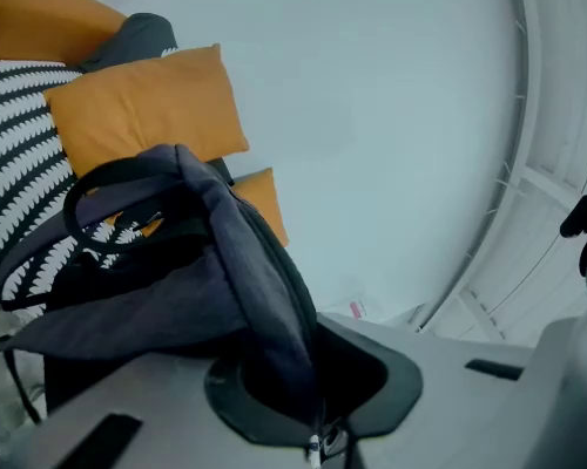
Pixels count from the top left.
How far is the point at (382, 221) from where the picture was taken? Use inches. ~39.4 in
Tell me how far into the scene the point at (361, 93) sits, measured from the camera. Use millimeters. ~566 mm
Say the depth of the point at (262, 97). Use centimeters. ~54.2 cm
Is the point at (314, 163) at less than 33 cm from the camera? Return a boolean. false
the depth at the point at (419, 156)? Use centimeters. ~76.7 cm
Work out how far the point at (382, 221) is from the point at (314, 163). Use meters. ~0.570 m
